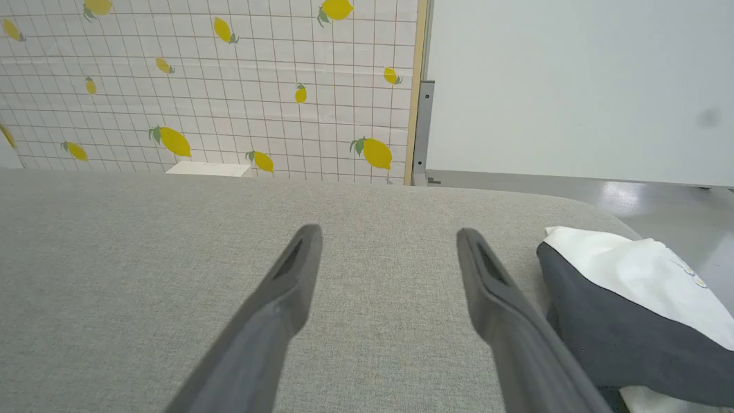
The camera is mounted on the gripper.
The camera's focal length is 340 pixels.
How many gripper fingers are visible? Two gripper fingers
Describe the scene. Two dark gripper fingers reach over a mostly empty grey textured surface. A dark grey and white bundle of fabric lies at the right. Behind the surface are a white sheet with a grid and yellow lemons, and a plain white panel.
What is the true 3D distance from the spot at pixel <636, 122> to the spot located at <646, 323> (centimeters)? 104.9 centimetres
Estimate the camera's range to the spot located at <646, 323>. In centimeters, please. 22.0 centimetres
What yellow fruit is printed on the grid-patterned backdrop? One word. Lemon
